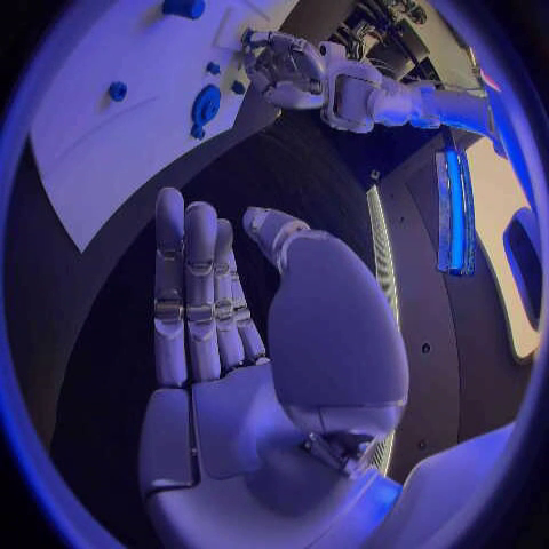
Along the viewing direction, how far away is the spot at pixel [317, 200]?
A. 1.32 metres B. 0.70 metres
A
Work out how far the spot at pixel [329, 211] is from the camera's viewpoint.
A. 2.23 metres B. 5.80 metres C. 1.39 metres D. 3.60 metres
C
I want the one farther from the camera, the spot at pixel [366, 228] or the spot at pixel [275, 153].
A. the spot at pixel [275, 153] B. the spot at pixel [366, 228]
B
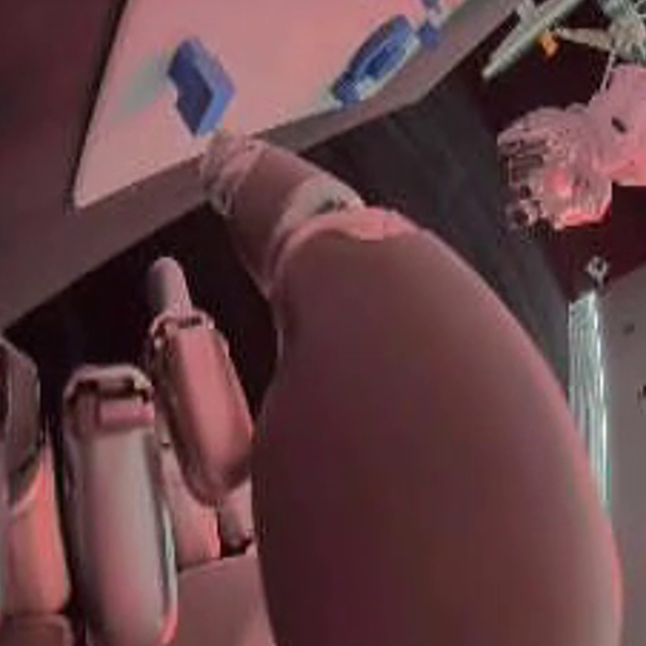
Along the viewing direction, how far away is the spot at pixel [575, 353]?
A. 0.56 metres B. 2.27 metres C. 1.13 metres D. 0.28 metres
B
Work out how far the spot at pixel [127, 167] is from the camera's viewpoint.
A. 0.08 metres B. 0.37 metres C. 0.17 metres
C
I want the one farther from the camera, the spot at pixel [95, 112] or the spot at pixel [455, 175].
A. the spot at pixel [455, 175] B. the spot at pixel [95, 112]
A
